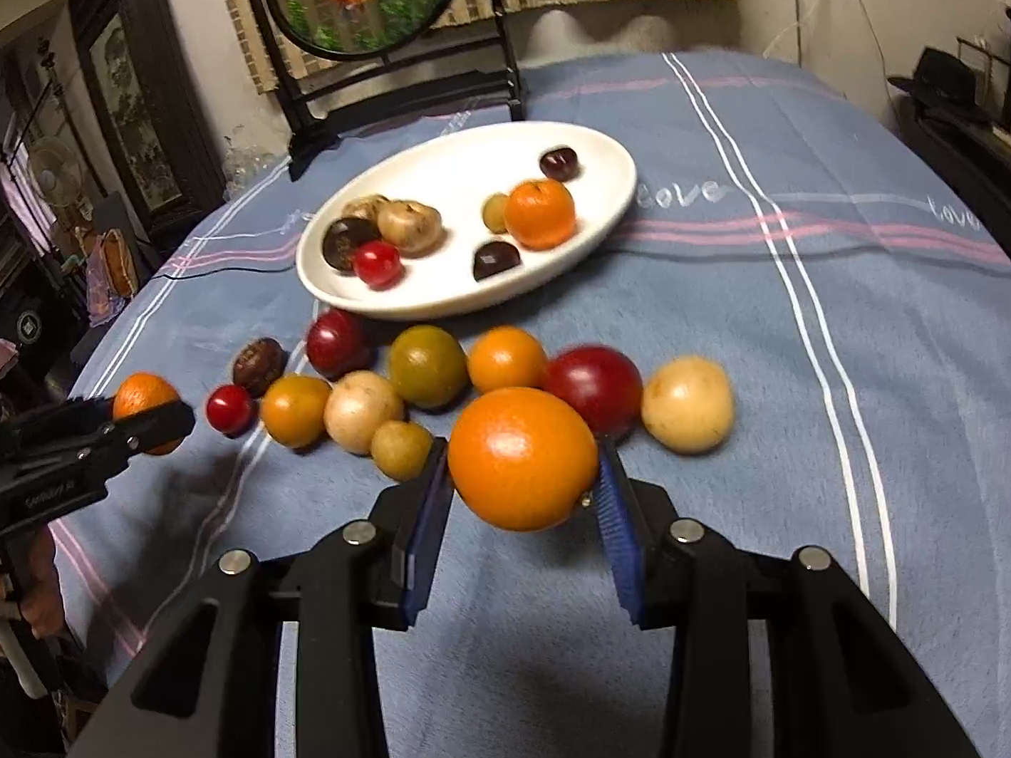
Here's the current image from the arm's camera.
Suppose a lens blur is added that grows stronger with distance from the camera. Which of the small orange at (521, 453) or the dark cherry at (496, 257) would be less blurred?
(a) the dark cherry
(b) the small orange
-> b
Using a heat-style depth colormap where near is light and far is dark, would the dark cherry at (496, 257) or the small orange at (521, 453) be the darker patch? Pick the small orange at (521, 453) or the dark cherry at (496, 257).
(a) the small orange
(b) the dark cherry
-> b
